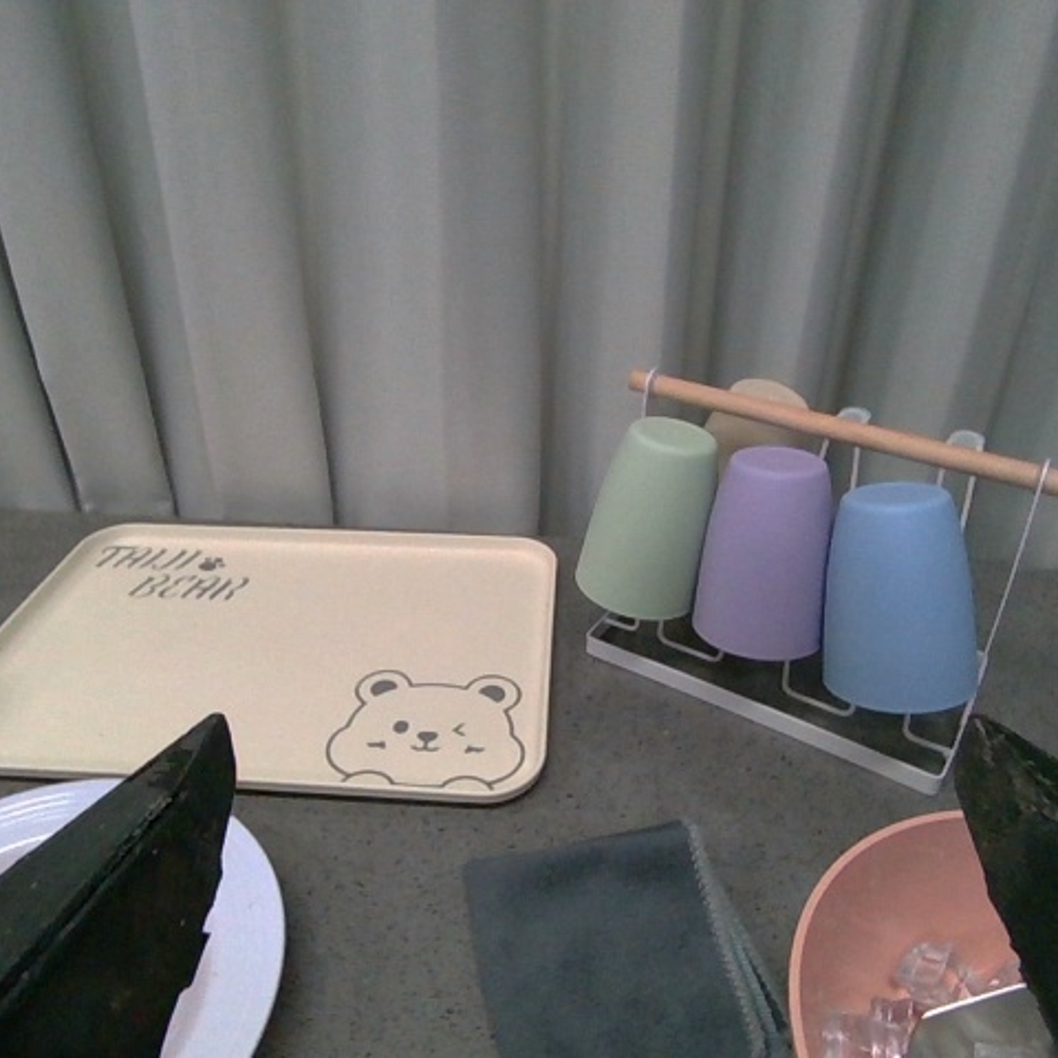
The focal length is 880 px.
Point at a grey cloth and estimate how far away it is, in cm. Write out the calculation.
Pixel: (605, 937)
Opposite edges: (479, 987), (745, 936)
Apparent size = sqrt((745 - 479)^2 + (987 - 936)^2) = 271 px
Actual size: about 12.2 cm
Depth = focal length * actual size / apparent size = 880 * 12.2 / 271 = 39.6 cm
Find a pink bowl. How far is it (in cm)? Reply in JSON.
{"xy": [880, 929], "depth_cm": 34.9}
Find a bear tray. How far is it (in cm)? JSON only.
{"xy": [243, 640], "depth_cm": 61.5}
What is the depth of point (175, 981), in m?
0.09
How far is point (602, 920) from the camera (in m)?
0.41
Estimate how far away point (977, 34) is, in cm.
55.5
